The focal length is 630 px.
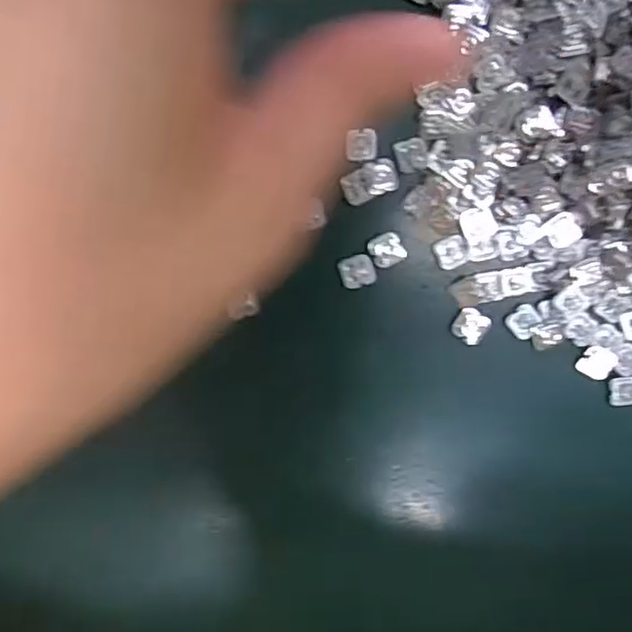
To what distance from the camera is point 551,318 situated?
0.701 feet

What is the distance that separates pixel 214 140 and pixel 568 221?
0.507ft

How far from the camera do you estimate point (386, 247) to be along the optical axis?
8.18 inches

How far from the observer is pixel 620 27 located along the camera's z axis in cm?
20.0

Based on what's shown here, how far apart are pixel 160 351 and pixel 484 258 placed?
137 millimetres

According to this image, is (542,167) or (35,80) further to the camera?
(542,167)

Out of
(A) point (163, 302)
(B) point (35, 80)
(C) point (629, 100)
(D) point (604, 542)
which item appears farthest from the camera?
(D) point (604, 542)

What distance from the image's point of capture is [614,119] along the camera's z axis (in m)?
0.20

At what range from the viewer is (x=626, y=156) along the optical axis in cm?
19.8

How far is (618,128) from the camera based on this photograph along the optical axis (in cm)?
20.0

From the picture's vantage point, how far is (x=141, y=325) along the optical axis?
9.9 centimetres

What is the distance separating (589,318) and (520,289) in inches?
1.06

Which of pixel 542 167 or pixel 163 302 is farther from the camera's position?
pixel 542 167

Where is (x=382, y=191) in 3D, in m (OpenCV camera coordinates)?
(0.022, -0.041, 0.206)

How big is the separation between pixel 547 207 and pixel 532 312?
35 mm

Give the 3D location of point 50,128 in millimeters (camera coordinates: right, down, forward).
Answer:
(-33, -23, 77)

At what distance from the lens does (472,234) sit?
210 millimetres

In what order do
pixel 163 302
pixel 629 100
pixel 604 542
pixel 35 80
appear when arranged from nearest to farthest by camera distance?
pixel 35 80, pixel 163 302, pixel 629 100, pixel 604 542

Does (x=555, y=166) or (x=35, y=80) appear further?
(x=555, y=166)

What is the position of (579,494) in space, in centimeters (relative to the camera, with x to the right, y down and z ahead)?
(18.9, 12.9, 45.0)

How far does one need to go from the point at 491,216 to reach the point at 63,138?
0.16m

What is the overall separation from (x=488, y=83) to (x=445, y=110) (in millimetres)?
18

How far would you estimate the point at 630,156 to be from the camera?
19.8 cm
